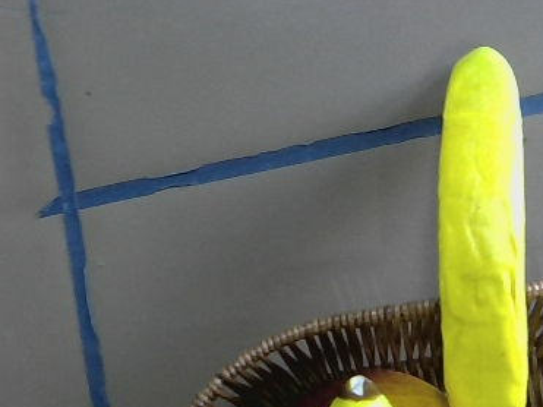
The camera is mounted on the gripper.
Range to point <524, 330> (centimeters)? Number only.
28.1
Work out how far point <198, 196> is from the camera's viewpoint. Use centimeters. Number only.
36.5
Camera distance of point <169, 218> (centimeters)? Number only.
36.5
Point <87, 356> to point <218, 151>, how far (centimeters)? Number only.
13.2
